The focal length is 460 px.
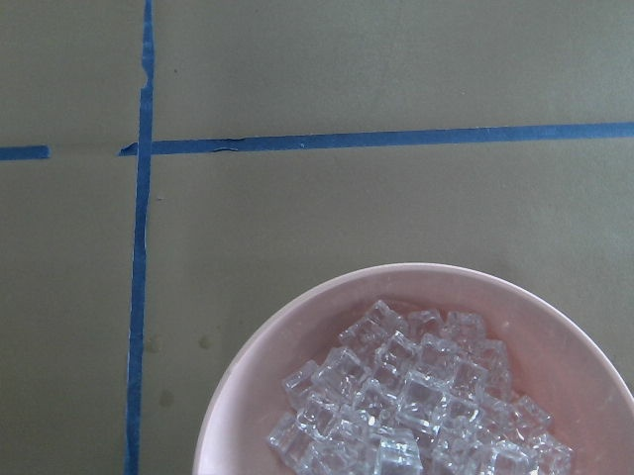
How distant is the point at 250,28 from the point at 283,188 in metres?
0.124

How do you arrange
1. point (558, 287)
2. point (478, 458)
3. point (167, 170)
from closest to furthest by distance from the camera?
point (478, 458) → point (558, 287) → point (167, 170)

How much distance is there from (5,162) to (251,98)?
188 millimetres

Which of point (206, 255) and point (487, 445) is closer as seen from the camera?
point (487, 445)

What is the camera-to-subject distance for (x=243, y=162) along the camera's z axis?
326mm

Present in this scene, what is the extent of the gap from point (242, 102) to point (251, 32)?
5.4cm

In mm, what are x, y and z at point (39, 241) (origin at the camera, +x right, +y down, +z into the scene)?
(-200, 4, 328)

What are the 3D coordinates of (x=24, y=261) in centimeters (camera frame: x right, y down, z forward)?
(-21.0, 1.8, 32.7)

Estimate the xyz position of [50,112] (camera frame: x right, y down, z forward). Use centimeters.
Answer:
(-20.0, -9.2, 34.0)

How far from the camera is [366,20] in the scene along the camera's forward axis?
33.3 cm

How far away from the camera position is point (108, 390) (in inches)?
12.29

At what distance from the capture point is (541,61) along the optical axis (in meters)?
0.321

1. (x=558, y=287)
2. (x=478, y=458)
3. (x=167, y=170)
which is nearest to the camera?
(x=478, y=458)

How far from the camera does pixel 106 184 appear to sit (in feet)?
1.084

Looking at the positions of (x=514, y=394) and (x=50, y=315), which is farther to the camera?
(x=50, y=315)

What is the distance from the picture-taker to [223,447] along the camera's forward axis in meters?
0.225

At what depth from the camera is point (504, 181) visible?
313 millimetres

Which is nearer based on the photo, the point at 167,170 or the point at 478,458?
the point at 478,458

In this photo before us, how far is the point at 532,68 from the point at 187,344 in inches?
12.08

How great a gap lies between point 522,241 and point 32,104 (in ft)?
1.206

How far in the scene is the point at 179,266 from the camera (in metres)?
0.320

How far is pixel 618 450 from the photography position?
0.689ft

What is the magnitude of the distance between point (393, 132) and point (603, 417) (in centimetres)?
20.8
